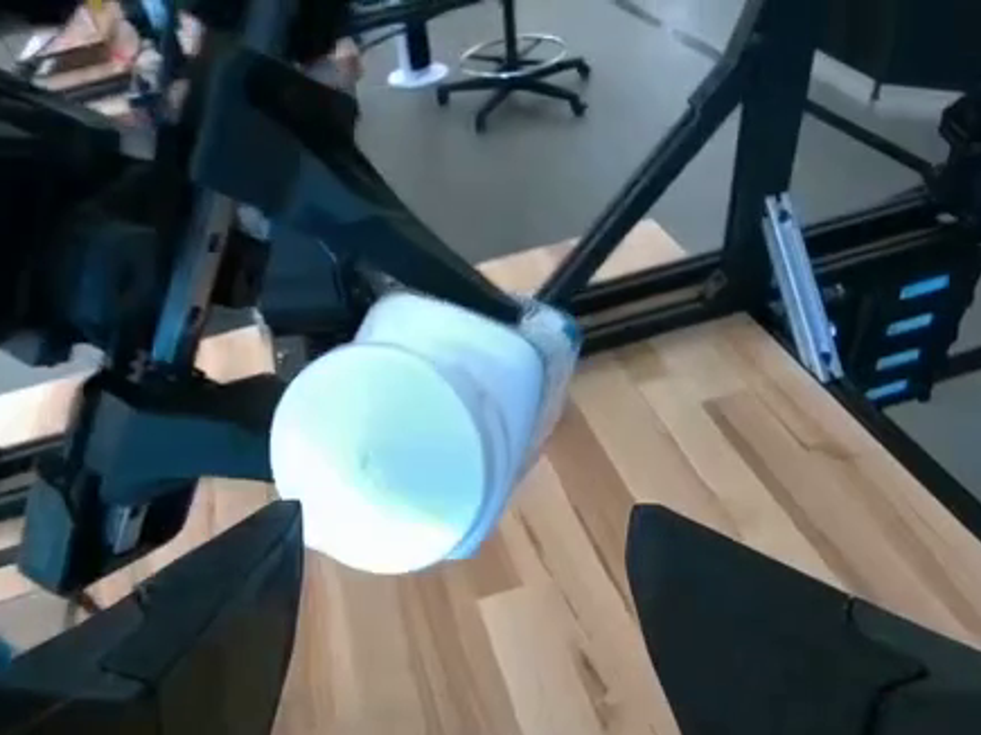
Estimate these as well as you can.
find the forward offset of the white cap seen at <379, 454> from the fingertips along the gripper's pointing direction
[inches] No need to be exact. Around 2 inches
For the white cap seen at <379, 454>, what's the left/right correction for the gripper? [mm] Left: 17 millimeters
